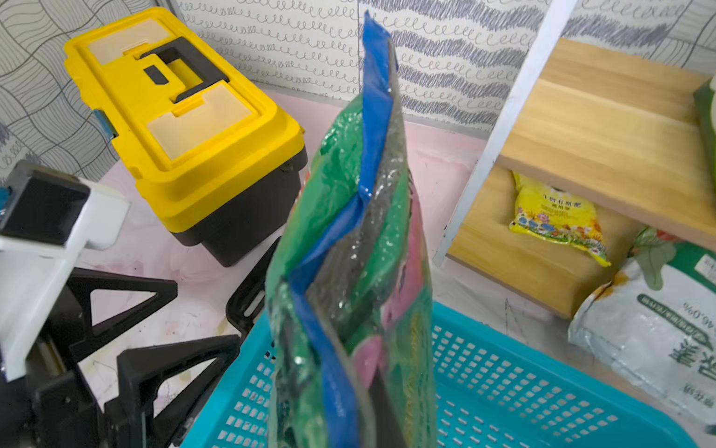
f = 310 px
need distance the spot at [648, 62] to the spot at [371, 379]
Measure in centimetres. Roughly is fine. Number only.

43

I need to know which of the spot at [547, 271] and the spot at [371, 379] is farther from the camera.

spot at [547, 271]

Judge whether the spot at [458, 139] lies more than 100 centimeters away from the camera. Write 1 for yes and 0 for no.

0

Range to the spot at [648, 62] (centimetres)? Roughly is fine. Number only.

32

closest to cam between the spot at [493, 384] and the spot at [40, 301]?

spot at [40, 301]

The spot at [714, 227] — depth (centimetres)? Roughly is fine. Number only.

22

